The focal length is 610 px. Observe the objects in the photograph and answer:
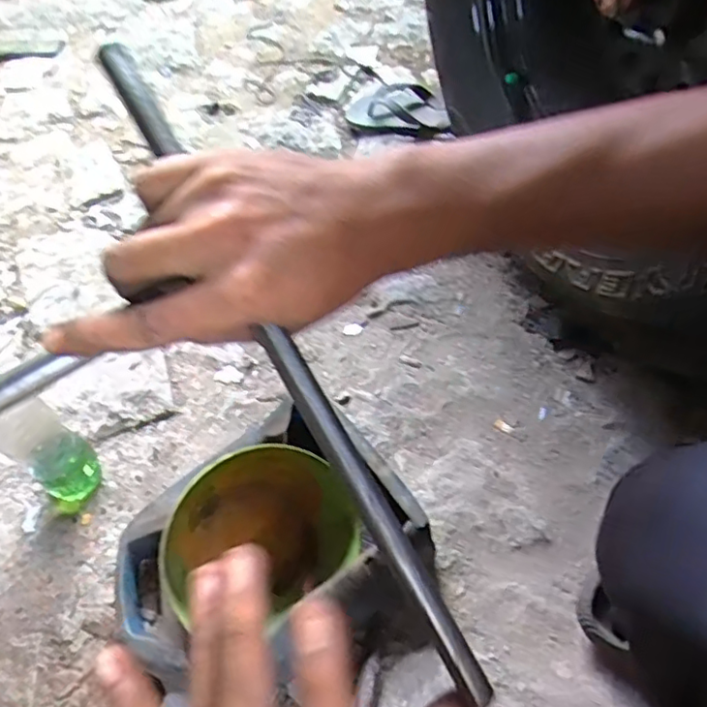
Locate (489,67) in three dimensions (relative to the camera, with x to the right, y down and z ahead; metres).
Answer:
(0.172, -0.361, 0.766)

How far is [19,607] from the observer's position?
66.8 cm

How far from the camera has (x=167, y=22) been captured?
4.394 ft

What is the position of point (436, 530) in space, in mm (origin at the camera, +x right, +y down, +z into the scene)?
(92, 196, 666)

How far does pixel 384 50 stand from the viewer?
1.272 metres

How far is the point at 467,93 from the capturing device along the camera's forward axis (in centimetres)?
80.9

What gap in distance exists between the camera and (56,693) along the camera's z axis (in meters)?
0.616

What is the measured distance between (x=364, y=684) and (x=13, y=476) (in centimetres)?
49.5

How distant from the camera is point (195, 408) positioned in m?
0.805

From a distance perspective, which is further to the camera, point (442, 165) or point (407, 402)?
point (407, 402)

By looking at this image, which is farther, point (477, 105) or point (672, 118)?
point (477, 105)

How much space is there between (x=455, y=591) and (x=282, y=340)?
46.8 centimetres

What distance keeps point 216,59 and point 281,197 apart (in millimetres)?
1193

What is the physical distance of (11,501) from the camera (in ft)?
2.420

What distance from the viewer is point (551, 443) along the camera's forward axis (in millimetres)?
717

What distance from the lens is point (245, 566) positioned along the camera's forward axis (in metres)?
0.196

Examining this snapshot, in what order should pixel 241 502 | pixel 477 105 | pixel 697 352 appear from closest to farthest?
pixel 697 352 → pixel 241 502 → pixel 477 105

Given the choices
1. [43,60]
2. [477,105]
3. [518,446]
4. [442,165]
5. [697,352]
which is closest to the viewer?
[442,165]

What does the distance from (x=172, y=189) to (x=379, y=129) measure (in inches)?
36.03

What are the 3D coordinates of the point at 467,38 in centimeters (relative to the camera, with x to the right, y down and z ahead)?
(14.4, -39.7, 76.7)

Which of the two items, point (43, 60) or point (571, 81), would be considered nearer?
point (571, 81)

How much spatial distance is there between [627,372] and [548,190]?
1.684 ft

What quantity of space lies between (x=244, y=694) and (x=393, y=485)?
421 mm
